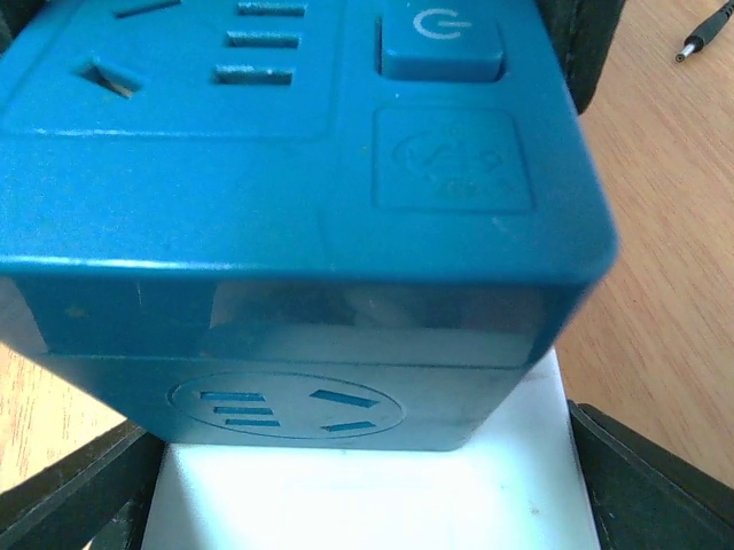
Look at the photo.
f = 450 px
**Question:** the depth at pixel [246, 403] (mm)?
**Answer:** around 61 mm

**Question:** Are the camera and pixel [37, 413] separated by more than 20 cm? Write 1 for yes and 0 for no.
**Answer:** 0

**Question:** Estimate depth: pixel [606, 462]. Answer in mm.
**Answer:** around 75 mm

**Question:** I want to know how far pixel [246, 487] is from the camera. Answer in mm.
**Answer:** around 82 mm

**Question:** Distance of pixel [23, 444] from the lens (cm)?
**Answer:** around 11.4 cm

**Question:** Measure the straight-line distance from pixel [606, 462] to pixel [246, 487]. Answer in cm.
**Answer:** around 6.3 cm

